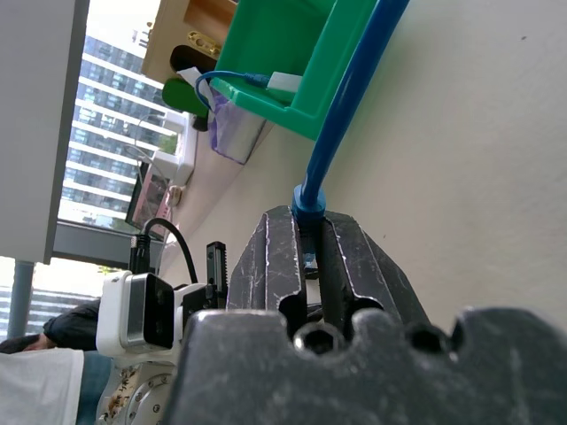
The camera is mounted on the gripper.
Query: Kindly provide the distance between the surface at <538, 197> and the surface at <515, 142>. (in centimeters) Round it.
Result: Approx. 3cm.
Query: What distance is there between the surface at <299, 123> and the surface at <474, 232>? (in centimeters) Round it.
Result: Approx. 14cm.
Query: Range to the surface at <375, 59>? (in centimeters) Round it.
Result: Approx. 7cm.
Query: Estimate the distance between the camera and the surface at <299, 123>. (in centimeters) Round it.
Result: Approx. 24cm.
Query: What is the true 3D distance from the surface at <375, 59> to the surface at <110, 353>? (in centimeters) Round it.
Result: Approx. 21cm.
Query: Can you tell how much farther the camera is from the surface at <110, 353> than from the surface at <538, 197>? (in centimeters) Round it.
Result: Approx. 7cm.
